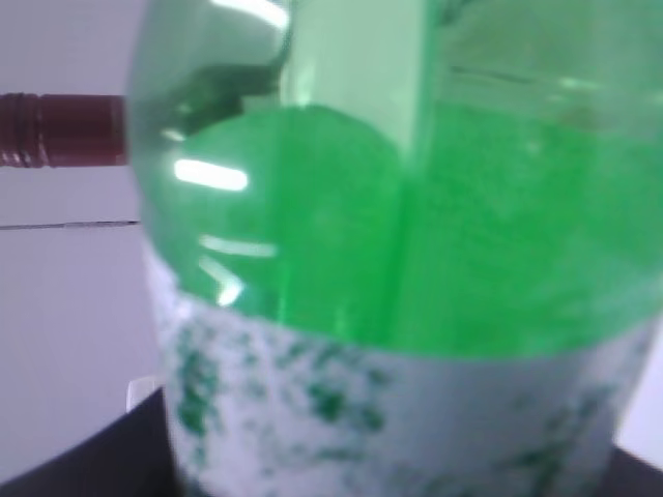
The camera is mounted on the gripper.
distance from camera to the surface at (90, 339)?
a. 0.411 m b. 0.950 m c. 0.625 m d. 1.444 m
a. 0.411 m
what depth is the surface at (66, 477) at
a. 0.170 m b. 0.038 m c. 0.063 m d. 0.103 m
c. 0.063 m
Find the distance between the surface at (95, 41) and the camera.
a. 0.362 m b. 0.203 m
a. 0.362 m
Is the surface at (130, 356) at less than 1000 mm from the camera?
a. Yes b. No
a. Yes
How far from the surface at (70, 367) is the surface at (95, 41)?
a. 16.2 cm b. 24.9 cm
b. 24.9 cm
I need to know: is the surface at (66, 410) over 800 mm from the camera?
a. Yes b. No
b. No
